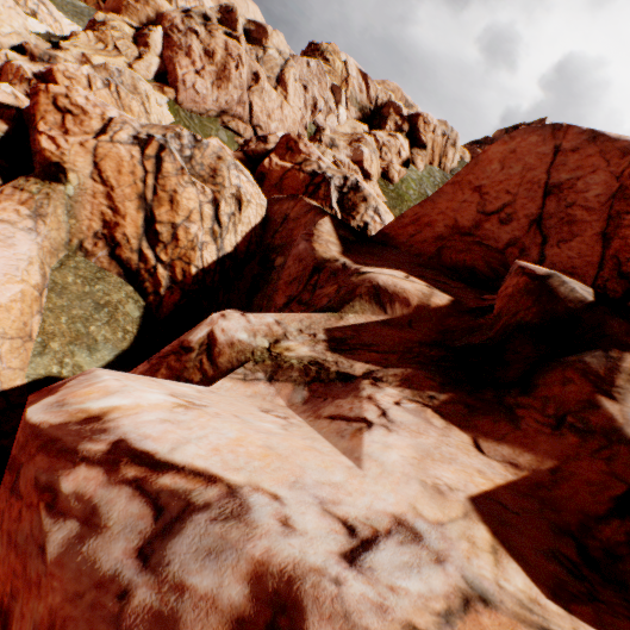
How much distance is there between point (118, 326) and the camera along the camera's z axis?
17.1m

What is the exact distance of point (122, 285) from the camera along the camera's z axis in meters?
18.6

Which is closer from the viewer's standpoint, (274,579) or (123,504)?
(274,579)

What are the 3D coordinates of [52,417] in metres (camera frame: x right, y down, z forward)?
(-3.40, 1.34, 4.99)

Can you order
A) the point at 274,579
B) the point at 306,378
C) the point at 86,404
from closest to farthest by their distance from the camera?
1. the point at 274,579
2. the point at 86,404
3. the point at 306,378

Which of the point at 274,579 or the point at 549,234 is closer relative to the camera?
the point at 274,579

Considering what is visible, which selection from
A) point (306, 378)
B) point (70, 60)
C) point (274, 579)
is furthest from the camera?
point (70, 60)

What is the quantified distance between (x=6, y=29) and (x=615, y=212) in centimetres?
3644

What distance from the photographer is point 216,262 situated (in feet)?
68.5

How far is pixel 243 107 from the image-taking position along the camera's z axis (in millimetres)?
32980

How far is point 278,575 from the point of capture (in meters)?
3.31

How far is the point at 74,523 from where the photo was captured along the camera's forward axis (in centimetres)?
379

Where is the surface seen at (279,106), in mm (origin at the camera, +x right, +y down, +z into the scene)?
(-3194, -18824, 36007)

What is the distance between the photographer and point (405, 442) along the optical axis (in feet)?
21.7

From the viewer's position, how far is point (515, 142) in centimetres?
2288

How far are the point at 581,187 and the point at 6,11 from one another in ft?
120

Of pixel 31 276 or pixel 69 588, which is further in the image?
pixel 31 276

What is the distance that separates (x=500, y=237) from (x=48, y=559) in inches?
903

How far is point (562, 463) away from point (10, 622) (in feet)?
25.7

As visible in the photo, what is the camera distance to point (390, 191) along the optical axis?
4547cm

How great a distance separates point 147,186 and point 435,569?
20.0 m

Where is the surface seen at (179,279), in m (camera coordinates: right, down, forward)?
(-6.73, -1.73, 19.34)

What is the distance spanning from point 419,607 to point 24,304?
1557 centimetres
